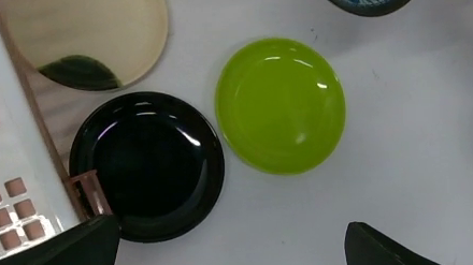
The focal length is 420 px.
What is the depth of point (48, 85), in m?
0.412
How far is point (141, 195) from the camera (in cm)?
42.1
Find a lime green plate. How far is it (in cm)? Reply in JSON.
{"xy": [281, 108], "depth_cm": 47.2}
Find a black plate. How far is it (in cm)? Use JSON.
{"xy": [154, 151], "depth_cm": 42.7}
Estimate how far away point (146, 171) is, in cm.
42.4
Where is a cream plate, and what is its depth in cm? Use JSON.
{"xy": [87, 20], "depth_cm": 42.5}
